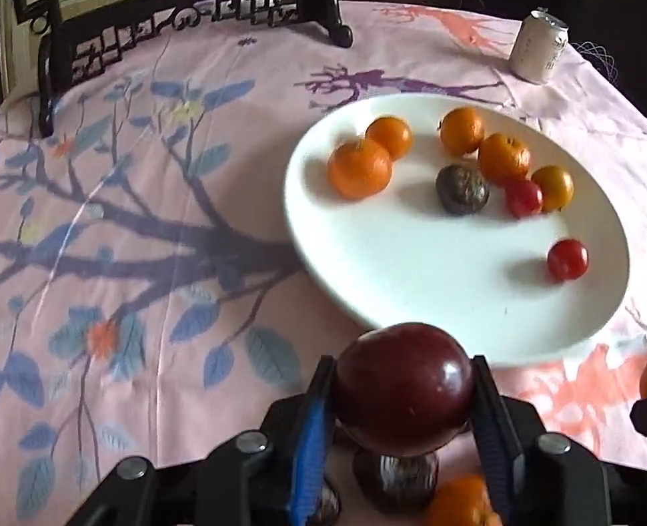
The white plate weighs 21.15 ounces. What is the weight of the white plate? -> 21.15 ounces
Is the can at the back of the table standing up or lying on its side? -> Standing upright
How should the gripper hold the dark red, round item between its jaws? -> Gently, without squeezing hard
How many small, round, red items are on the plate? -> There are two small red items on the plate.
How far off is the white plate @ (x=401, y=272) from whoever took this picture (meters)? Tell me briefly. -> 0.255 m from the camera.
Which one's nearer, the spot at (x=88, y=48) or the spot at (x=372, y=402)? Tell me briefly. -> Going with the spot at (x=372, y=402).
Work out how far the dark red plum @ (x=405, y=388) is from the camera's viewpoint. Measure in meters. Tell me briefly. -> Roughly 0.096 m from the viewpoint.
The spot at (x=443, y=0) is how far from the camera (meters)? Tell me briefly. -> Around 0.981 m.
